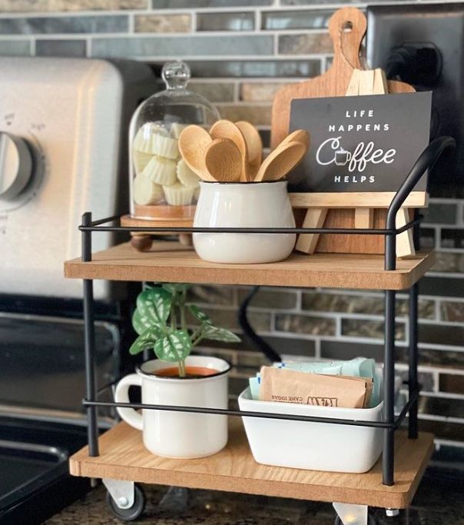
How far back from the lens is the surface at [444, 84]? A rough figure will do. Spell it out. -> One thousand eighty-two millimetres
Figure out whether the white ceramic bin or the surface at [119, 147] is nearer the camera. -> The white ceramic bin
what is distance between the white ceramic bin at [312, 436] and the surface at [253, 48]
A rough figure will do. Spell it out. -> Three hundred seventy-four millimetres
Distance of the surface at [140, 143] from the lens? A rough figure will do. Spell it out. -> One thousand forty-seven millimetres
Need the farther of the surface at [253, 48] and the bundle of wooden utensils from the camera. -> The surface at [253, 48]
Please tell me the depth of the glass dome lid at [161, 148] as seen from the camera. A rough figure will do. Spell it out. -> One thousand thirty-six millimetres
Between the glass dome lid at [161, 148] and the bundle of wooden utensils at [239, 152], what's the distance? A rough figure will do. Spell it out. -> Eighty-four millimetres
